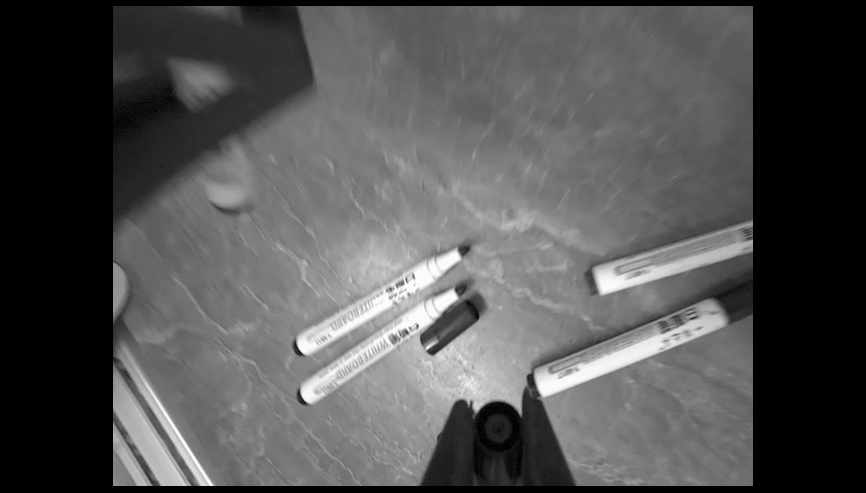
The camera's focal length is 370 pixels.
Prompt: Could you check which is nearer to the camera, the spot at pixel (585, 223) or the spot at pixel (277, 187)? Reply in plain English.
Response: Of the spot at pixel (585, 223) and the spot at pixel (277, 187), the shallower in depth is the spot at pixel (585, 223).

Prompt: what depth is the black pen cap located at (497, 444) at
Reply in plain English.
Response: The depth of the black pen cap located at (497, 444) is 8.4 cm.

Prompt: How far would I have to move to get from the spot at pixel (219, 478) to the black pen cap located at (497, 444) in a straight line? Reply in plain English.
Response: The segment joining the spot at pixel (219, 478) and the black pen cap located at (497, 444) has a length of 29.0 cm.

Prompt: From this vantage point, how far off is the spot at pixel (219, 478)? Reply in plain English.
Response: The camera is separated from the spot at pixel (219, 478) by 30.2 cm.

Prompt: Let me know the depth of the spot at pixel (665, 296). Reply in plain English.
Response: The camera is separated from the spot at pixel (665, 296) by 18.1 cm.

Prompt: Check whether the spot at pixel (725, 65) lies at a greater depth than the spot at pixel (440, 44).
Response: Nope

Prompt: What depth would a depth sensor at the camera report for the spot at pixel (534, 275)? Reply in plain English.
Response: The spot at pixel (534, 275) appears at a camera distance of 20.5 cm.

